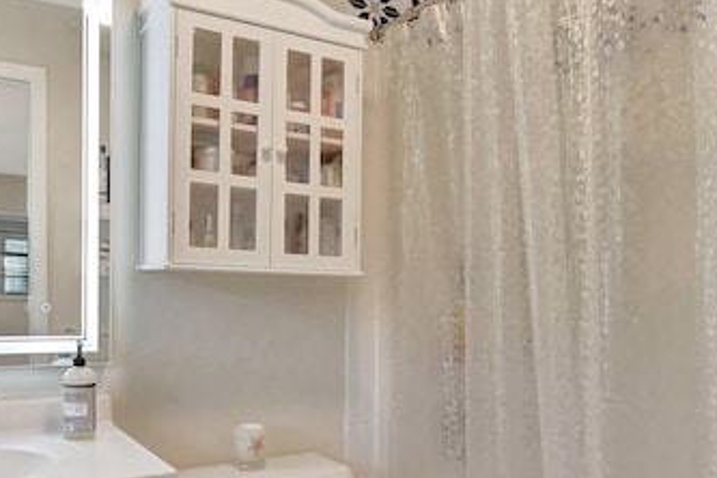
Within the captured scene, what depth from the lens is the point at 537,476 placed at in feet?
4.92

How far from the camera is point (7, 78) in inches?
56.1

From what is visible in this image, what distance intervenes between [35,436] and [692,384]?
1.33m

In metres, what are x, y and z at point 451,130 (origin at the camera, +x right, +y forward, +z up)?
(0.23, 1.70, 0.28)

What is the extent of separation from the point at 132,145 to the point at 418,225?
801mm

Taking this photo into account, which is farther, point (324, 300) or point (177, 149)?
point (324, 300)

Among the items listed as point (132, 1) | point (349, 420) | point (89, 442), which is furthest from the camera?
point (349, 420)

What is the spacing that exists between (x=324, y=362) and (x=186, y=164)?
0.73 m

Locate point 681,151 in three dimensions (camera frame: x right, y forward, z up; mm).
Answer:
(579, 1267, 154)

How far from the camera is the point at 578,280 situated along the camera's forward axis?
140 cm

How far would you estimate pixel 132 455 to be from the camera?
1.16 meters

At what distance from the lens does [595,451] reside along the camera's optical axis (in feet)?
4.32

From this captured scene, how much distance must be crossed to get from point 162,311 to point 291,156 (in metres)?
0.52

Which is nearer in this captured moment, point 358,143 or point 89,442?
point 89,442

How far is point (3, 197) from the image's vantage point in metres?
1.40

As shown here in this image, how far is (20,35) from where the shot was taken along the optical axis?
1.44 metres

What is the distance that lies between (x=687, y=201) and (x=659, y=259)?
0.12 m

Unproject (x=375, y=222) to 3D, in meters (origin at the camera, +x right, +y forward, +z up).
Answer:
(0.04, 1.93, 0.04)

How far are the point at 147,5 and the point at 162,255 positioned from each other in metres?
0.63

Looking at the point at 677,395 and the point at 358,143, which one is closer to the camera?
the point at 677,395

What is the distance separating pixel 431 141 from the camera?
1.79 meters

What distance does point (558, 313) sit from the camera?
55.7 inches

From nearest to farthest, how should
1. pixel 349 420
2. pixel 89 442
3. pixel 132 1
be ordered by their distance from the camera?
1. pixel 89 442
2. pixel 132 1
3. pixel 349 420
